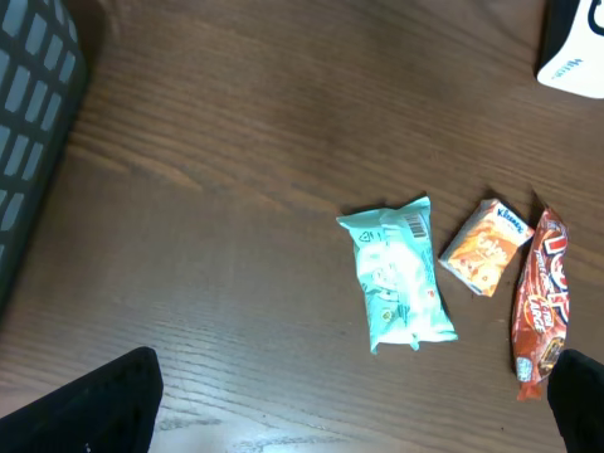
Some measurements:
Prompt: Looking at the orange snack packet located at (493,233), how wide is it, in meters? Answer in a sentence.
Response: The breadth of the orange snack packet located at (493,233) is about 0.048 m.

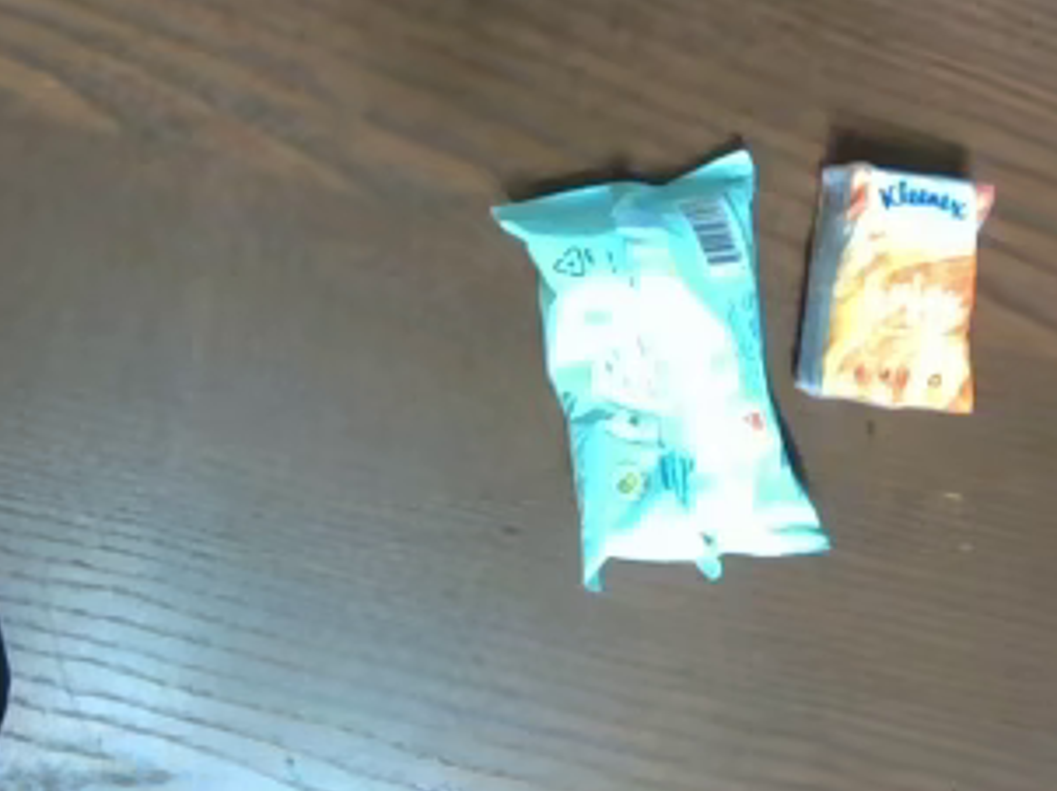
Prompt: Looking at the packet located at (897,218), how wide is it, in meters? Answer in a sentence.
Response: The breadth of the packet located at (897,218) is about 0.050 m.

